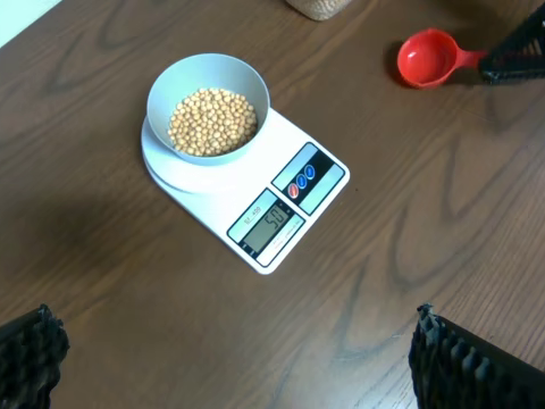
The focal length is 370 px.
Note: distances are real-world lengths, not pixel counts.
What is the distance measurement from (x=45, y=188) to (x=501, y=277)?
514mm

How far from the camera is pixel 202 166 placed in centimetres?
38.3

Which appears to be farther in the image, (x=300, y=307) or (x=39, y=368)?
(x=300, y=307)

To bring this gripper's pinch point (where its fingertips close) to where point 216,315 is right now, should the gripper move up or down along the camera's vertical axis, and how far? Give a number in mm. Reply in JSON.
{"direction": "down", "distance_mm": 80}

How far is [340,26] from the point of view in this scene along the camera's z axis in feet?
1.671

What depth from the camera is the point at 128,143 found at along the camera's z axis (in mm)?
432

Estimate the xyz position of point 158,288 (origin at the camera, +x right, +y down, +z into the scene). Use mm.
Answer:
(-121, 88, 379)

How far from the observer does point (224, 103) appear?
401 mm

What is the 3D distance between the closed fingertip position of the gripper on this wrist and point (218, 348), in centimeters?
29.6

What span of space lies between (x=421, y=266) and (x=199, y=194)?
0.250 metres

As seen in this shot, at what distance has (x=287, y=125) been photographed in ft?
1.402

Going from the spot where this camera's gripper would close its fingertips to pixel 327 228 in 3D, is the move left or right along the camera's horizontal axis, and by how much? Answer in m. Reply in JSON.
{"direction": "right", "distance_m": 0.069}

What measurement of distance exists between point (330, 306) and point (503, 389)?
12.87 inches

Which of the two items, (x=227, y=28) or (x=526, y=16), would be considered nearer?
(x=227, y=28)

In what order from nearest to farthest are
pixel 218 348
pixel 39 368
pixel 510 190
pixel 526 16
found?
pixel 39 368 < pixel 218 348 < pixel 510 190 < pixel 526 16

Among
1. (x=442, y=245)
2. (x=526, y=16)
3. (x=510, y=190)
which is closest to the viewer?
(x=442, y=245)

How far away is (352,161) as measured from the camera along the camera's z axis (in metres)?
0.443

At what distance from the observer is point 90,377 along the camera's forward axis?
346 mm

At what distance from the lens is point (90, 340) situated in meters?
0.358

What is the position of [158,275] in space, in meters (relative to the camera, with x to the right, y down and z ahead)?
(-0.122, 0.076, 0.384)

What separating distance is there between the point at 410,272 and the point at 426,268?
18mm

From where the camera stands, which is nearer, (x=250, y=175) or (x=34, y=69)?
(x=250, y=175)

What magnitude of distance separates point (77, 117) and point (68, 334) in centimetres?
25.7

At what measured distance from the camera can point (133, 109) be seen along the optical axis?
0.447 metres

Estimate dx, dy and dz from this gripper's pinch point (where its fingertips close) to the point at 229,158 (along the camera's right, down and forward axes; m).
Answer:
(-0.033, -0.079, 0.270)

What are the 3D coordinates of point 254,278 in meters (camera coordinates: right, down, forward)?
(-0.019, 0.079, 0.390)

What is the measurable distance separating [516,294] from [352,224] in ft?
0.594
